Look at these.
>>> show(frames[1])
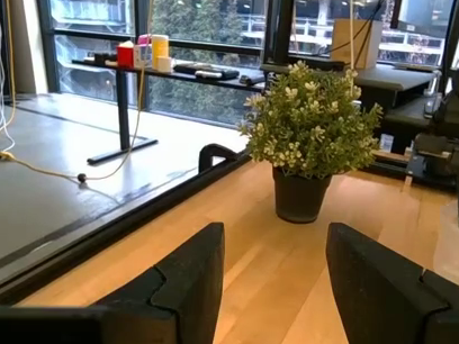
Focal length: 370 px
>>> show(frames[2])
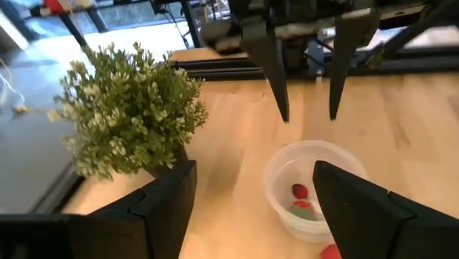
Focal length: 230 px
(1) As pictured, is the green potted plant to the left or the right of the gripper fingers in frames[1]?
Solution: right
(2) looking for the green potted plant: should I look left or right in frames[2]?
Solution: left
